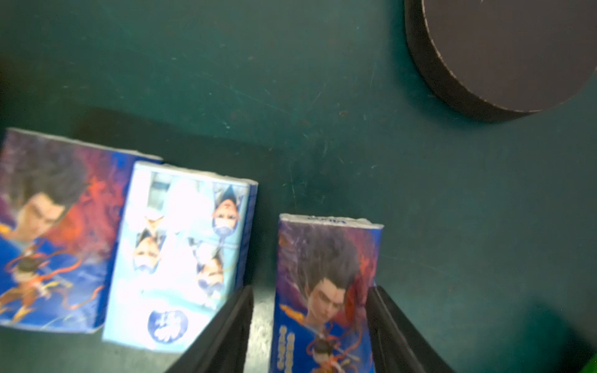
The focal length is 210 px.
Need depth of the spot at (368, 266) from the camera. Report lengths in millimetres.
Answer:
Roughly 96 millimetres from the viewpoint.
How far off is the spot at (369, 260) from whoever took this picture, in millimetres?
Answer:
It's 96 millimetres away.
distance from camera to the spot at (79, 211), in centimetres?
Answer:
The camera is 9.1 centimetres from the spot at (79, 211).
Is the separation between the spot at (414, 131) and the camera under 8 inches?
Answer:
yes
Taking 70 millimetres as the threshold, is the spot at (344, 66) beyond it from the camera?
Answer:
yes
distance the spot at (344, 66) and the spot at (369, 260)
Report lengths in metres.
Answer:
Looks like 0.111 metres.
